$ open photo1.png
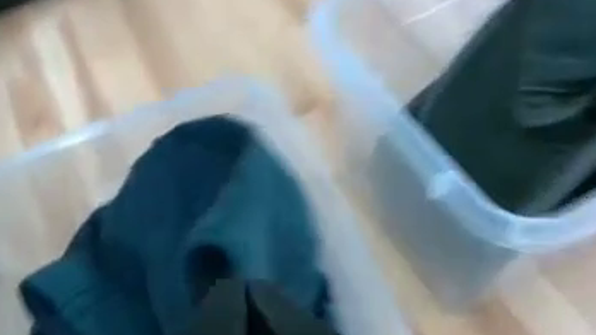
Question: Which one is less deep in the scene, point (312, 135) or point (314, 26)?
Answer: Point (314, 26)

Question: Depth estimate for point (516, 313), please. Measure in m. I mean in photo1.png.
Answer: 0.378 m

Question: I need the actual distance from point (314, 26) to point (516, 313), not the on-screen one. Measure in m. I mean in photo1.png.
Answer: 0.223 m

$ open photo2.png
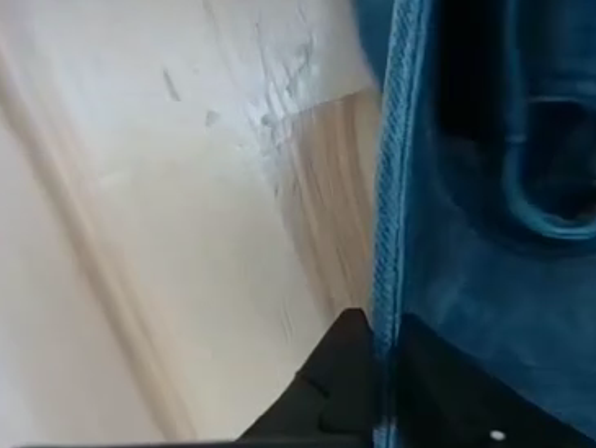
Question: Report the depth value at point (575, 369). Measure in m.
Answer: 0.153 m

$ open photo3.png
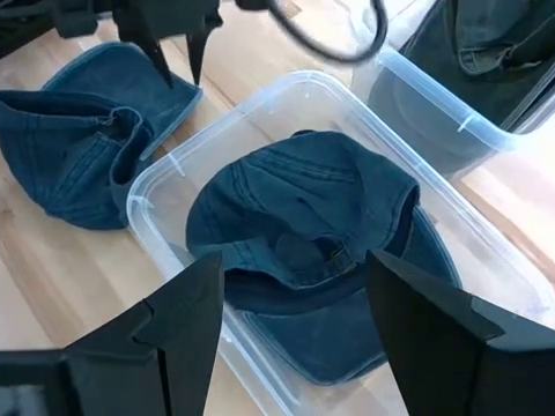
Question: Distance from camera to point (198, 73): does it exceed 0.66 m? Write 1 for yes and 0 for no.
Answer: 0

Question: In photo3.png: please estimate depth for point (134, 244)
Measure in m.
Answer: 0.400 m

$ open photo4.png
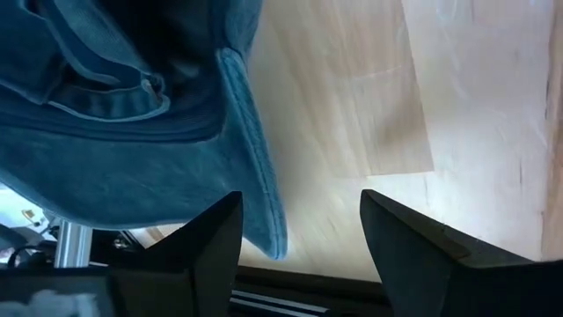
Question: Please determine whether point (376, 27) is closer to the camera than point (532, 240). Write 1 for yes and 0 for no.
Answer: 1

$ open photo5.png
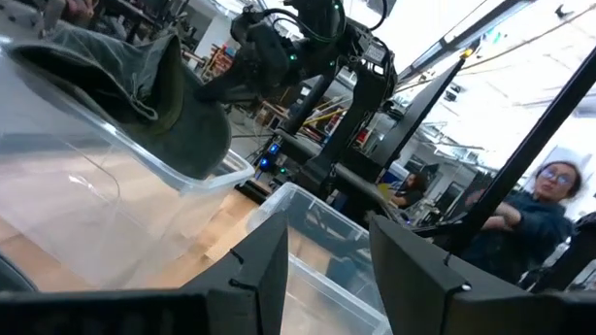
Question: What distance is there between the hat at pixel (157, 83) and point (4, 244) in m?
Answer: 0.217 m

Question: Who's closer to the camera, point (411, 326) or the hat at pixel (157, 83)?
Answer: Point (411, 326)

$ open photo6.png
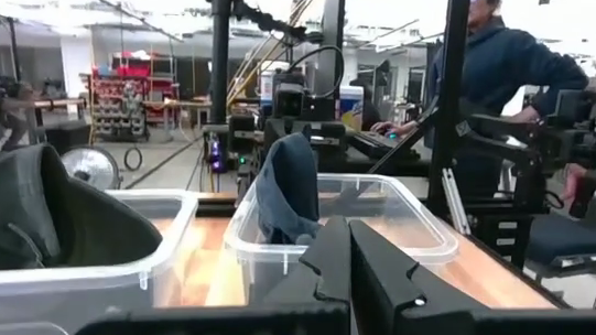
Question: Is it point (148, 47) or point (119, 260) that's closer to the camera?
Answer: Point (119, 260)

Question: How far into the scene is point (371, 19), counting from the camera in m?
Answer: 3.764 m

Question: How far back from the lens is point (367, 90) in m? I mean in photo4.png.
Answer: 0.104 m

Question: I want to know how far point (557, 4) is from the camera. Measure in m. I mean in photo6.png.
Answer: 3.008 m

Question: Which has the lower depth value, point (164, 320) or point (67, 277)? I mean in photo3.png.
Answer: Point (164, 320)

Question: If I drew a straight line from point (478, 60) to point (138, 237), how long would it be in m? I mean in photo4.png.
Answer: 0.296 m

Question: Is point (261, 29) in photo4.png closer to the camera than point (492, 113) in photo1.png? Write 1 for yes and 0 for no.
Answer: 1

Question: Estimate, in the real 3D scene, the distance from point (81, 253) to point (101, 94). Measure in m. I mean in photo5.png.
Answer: 0.161 m

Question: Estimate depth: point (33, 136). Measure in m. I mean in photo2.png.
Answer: 0.148 m

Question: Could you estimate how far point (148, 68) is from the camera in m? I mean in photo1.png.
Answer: 0.525 m

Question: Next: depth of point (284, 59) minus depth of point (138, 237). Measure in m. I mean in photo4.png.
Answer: -0.169 m

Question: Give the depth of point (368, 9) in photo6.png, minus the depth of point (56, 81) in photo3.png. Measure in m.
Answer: 3.318 m

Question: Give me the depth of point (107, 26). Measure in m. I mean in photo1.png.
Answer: 0.565 m

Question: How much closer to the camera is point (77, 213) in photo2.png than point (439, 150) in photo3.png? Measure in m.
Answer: 0.206 m

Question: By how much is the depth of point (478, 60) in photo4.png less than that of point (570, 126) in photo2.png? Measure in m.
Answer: 0.061 m

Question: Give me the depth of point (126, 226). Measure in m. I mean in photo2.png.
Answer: 0.151 m

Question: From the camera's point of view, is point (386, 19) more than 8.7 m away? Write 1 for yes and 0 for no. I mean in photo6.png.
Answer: 0

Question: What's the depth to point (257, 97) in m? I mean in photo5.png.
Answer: 0.392 m

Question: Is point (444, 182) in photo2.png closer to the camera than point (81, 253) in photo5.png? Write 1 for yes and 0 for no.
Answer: 1

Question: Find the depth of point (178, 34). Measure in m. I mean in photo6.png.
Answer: 4.237 m

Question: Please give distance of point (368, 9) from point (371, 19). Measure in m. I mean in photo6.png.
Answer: 0.105 m

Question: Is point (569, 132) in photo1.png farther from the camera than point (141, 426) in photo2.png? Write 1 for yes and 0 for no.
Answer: 1

